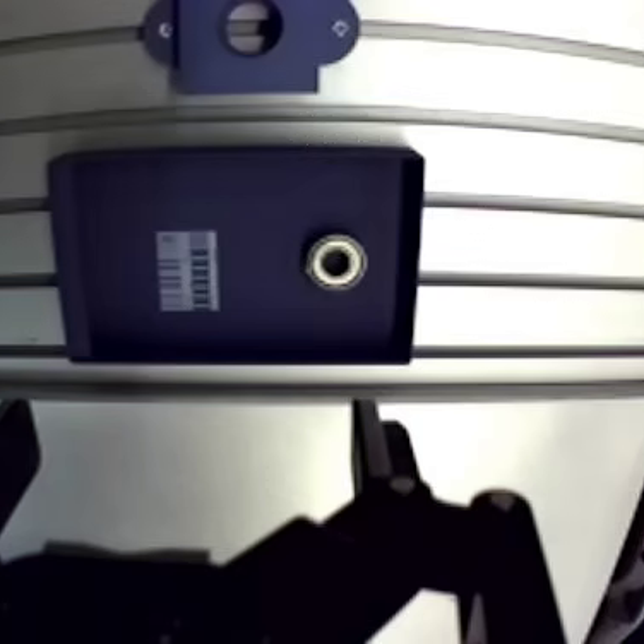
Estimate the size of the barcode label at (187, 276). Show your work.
Physical size: about 4.9 cm
Opposite edges: (186, 232), (189, 311)
Size in pixels = sqrt((189 - 186)^2 + (311 - 232)^2) = 79 px
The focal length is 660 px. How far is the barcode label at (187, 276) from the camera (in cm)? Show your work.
Distance from the camera = focal length * physical size / size in pixels = 660 * 4.9 / 79 = 40.9 cm
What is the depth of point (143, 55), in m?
0.34
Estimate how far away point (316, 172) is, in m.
0.37
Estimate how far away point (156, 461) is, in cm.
44.1
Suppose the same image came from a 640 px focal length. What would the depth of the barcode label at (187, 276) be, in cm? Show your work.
Distance from the camera = focal length * physical size / size in pixels = 640 * 4.9 / 79 = 39.7 cm
